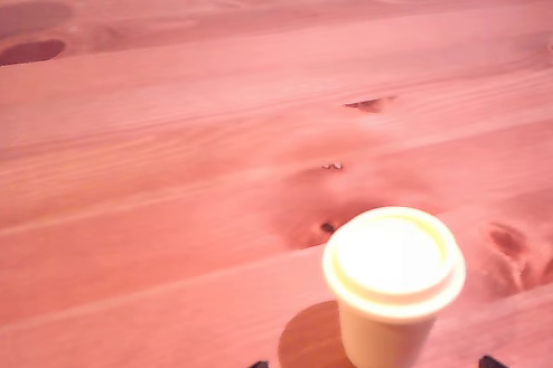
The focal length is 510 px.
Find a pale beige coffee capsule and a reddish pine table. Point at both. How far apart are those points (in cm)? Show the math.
Pale beige coffee capsule: pixel (392, 286), depth ≈ 11.5 cm
Reddish pine table: pixel (159, 214), depth ≈ 19.4 cm
Difference across the image ≈ 8.5 cm
Depth difference = 19.4 − 11.5 = 7.9 cm
Total distance = √(difference across the image² + depth difference²) = √(8.5² + 7.9²) = 11.6 cm
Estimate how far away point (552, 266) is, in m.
0.184
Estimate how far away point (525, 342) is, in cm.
16.1
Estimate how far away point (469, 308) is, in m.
0.170
